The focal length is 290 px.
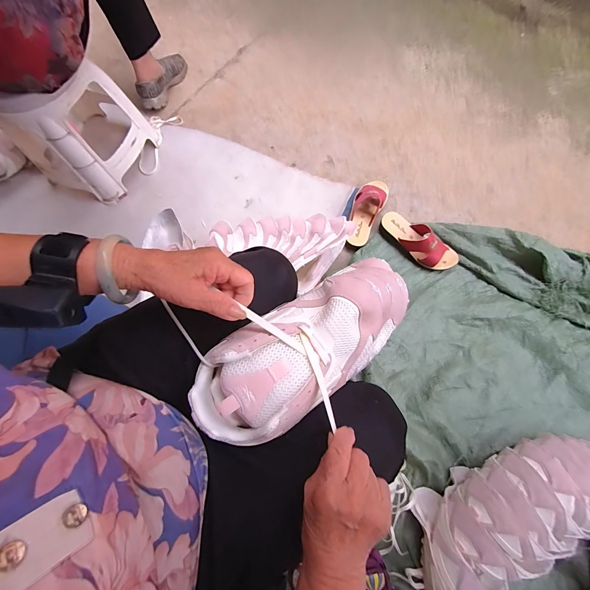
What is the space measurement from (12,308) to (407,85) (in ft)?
4.000

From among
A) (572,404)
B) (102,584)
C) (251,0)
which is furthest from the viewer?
(251,0)

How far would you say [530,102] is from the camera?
979 mm

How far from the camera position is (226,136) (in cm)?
95.5

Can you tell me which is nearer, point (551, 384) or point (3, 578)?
point (3, 578)

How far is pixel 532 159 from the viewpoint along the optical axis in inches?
35.53

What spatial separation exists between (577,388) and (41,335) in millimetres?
1098

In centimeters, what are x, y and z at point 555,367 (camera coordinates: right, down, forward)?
(63.4, 17.4, 72.0)

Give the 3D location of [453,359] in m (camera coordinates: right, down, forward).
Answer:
(0.395, 0.160, 0.737)

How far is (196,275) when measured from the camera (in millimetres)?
272

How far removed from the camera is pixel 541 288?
2.534ft

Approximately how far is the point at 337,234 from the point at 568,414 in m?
0.692

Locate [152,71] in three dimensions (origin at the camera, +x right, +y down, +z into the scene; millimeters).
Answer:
(-448, -702, 906)

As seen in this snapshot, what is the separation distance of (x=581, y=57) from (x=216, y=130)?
128.9 centimetres

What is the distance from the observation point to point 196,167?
0.906 meters

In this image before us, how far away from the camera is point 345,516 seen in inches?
9.60

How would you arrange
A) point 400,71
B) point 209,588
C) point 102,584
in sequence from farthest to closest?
point 400,71, point 209,588, point 102,584

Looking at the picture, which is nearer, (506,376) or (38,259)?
(38,259)

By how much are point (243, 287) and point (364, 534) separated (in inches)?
9.65

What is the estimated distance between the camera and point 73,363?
32.0 cm

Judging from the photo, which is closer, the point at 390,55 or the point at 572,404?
the point at 572,404

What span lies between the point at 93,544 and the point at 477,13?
171.0 cm

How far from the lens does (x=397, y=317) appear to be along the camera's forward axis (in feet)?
1.268
